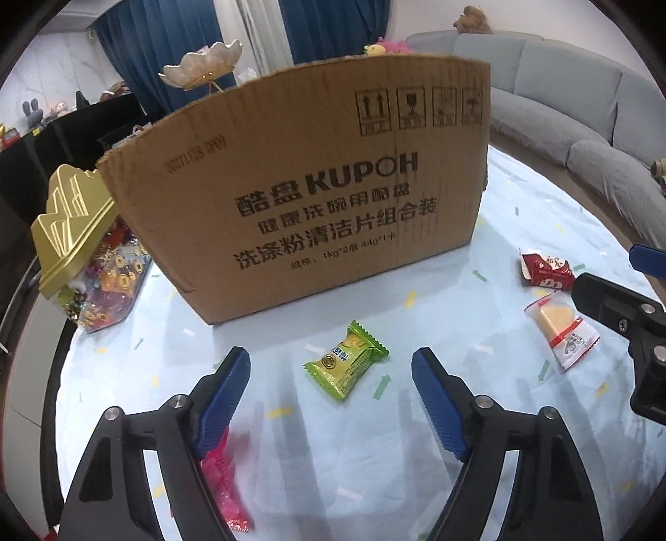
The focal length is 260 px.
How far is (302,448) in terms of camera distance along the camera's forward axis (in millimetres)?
122

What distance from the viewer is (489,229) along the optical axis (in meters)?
0.20

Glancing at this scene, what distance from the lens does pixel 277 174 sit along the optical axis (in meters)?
0.12

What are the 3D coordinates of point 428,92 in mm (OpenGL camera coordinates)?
(50, 98, -97)

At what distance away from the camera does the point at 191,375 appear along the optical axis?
0.538 feet

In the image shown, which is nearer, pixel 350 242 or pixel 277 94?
pixel 277 94

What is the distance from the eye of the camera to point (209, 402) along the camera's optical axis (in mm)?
71

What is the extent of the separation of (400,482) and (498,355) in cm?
9.6

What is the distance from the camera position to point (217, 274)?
0.15 metres

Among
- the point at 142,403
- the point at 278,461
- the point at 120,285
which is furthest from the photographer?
the point at 120,285

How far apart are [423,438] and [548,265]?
157mm

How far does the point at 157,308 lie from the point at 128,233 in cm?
11.9

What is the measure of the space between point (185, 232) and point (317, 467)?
14.8cm

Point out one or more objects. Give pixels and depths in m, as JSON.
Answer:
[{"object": "pink pack", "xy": [227, 479], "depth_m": 0.108}, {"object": "green snack pack", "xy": [346, 361], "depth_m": 0.141}, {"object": "big cardboard box", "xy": [316, 200], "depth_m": 0.133}]

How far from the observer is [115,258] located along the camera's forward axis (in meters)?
0.21

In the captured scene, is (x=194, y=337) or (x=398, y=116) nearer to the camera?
(x=398, y=116)

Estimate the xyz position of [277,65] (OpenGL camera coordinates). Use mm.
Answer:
(-492, 2044, -1720)

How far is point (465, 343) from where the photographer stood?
0.14 m
